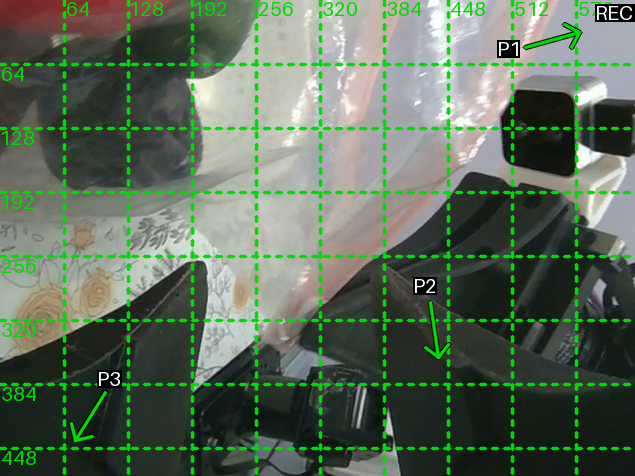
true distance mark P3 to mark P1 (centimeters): 78
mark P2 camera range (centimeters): 8
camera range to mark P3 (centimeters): 6
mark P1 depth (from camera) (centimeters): 67
